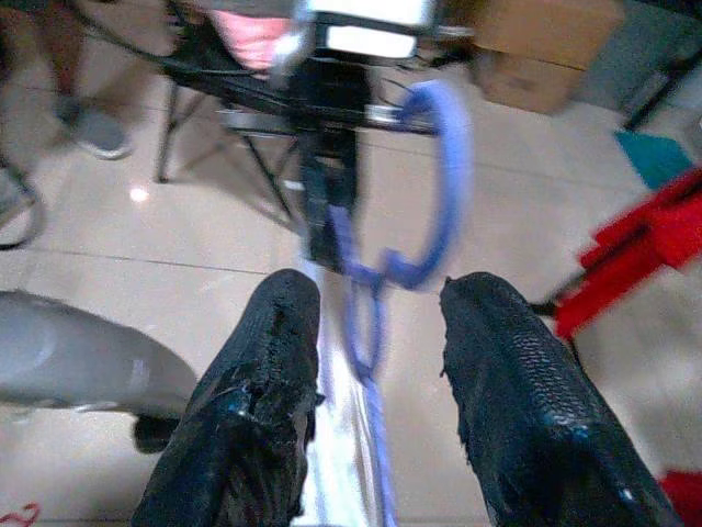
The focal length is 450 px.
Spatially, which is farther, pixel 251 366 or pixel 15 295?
pixel 15 295

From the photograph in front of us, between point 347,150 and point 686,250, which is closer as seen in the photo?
point 347,150

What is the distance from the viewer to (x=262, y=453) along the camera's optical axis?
0.061 meters

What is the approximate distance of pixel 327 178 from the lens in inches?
8.86

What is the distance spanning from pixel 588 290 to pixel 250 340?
40.08 inches

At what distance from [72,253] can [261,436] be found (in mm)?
1176

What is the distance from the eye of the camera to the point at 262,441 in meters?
0.062

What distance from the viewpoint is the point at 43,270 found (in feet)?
3.291

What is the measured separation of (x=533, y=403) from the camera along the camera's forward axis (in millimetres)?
61

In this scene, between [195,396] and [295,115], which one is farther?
[295,115]

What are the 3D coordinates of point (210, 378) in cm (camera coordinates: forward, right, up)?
(6.7, -2.2, -1.8)

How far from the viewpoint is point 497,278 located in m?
0.088

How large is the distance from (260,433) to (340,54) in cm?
17.5

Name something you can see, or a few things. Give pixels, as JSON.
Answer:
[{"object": "blue hook", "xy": [444, 165]}]

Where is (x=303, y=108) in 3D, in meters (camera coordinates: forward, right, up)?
(0.211, -0.023, 0.072)

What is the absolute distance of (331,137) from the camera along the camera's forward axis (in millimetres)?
226

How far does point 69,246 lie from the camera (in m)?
1.050

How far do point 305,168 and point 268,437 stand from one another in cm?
17.7
